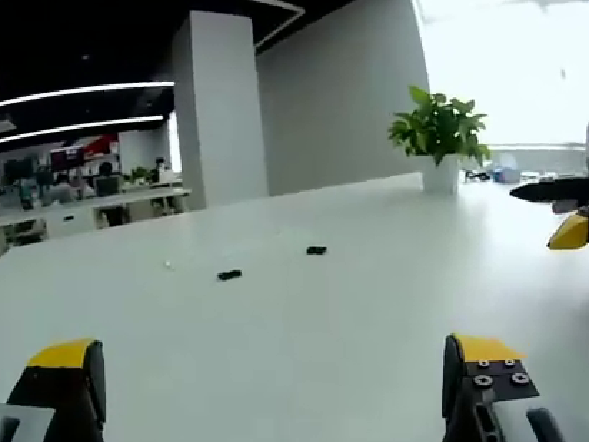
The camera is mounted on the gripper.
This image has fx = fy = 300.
How far is the spot at pixel <369, 416> from where the picture was taken?
=> 0.5 ft
What's the depth to the spot at pixel <506, 115>?
Options: 6.0 ft | 2.5 ft | 3.9 ft
=> 6.0 ft
Let me know the depth of the spot at pixel <248, 125>.
Options: 16.3 ft | 28.4 ft | 9.3 ft | 49.6 ft
=> 9.3 ft
Could you estimate how far the spot at pixel <195, 173> is from the camera?
Options: 14.6 ft | 5.7 ft | 9.2 ft
=> 9.2 ft
